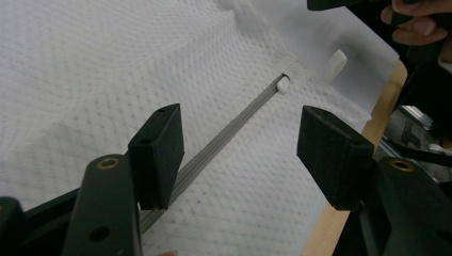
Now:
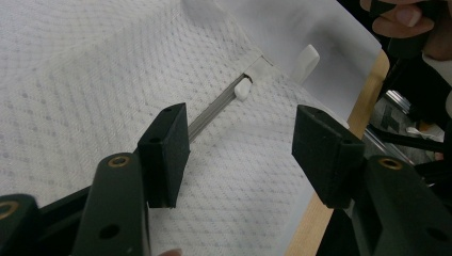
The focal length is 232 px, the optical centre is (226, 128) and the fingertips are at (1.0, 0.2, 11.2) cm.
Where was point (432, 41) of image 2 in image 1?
[446, 48]
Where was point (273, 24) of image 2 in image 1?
[305, 35]
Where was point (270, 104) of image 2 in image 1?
[304, 98]
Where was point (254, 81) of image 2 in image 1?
[291, 80]
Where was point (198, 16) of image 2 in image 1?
[247, 28]
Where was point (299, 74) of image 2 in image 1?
[328, 75]
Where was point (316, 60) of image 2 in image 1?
[343, 62]
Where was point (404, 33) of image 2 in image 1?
[421, 41]
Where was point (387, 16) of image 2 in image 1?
[405, 27]
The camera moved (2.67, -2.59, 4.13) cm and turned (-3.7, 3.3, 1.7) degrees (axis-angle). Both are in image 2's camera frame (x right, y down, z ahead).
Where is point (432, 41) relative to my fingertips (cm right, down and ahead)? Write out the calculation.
In image 1: (446, 48)
Lens distortion: small, but the shift is too small to rely on once the turn is undone
Estimated depth ≈ 18.5 cm
Right of the camera ≈ 16.6 cm
Down from the camera ≈ -7.0 cm
Offset = (right, down, depth) − fingertips = (16.6, -7.0, 18.5) − (1.0, 0.2, 11.2) = (15.6, -7.2, 7.3) cm
Would the fingertips close on that exact spot? no
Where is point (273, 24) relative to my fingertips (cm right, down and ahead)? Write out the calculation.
In image 1: (305, 35)
Lens distortion: small
With the camera's turn undone = (305, 35) rotated by (3.7, -3.3, -1.7) degrees = (289, 17)
Parallax in x = 289 − 273 = 16 px
Pixels from centre = 289 − 226 = 63 px
Depth = (focal length × move right − pixels from centre × move ahead) / parallax = (232 × 2.67 − 63 × 4.13) / 16 = (619.44 − 260.19) / 16 = 359.25 / 16 = 22.5 cm
Right of the camera = (x − centre x) × depth / focal length = (273 − 226) × 22.5 / 232 = 4.6 cm
Down from the camera = (y − centre y) × depth / focal length = (24 − 128) × 22.5 / 232 = -10.1 cm
Offset = (right, down, depth) − fingertips = (4.6, -10.1, 22.5) − (1.0, 0.2, 11.2) = (3.6, -10.3, 11.3) cm
Would the fingertips close on that exact spot? no
